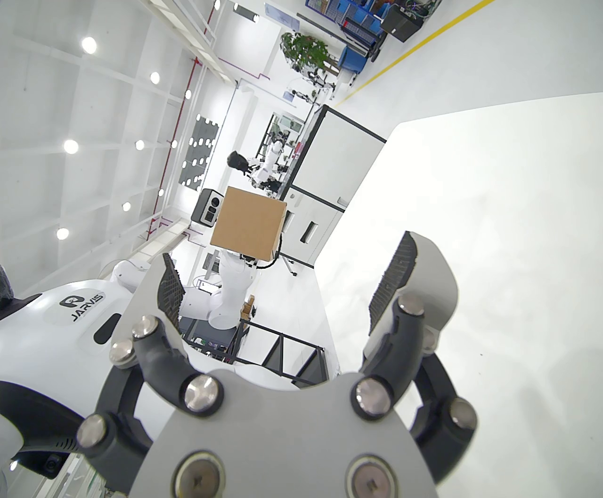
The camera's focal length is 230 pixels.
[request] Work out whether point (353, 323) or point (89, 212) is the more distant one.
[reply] Point (89, 212)
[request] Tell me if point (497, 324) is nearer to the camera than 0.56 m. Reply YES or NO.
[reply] YES
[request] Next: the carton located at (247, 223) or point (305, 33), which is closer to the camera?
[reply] The carton located at (247, 223)
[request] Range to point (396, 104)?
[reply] 2.50 m
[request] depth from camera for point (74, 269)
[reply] 4.08 m
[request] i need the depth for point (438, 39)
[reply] 2.17 m
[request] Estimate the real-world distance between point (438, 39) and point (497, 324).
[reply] 3.16 m
